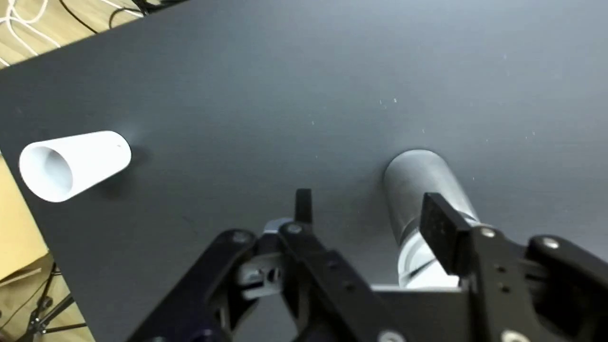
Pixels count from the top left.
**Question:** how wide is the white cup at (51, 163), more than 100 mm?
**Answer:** No.

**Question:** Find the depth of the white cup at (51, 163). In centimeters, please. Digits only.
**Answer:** 53.0

